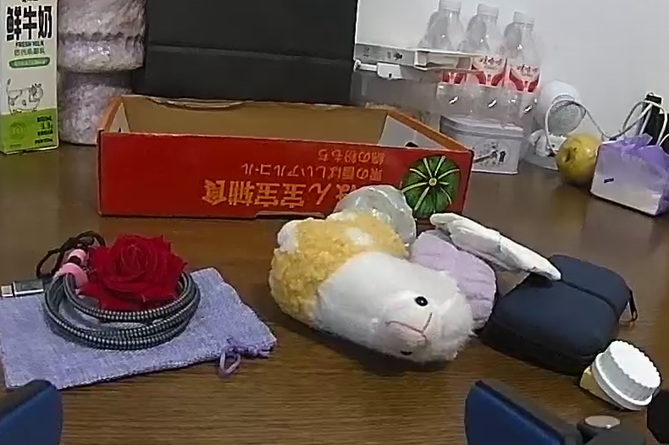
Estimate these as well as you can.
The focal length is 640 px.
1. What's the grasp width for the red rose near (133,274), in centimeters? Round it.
5 cm
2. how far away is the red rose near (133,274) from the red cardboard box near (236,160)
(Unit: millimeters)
193 mm
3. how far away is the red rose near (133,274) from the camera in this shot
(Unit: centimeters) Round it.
34 cm
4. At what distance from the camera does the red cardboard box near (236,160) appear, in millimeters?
509 mm
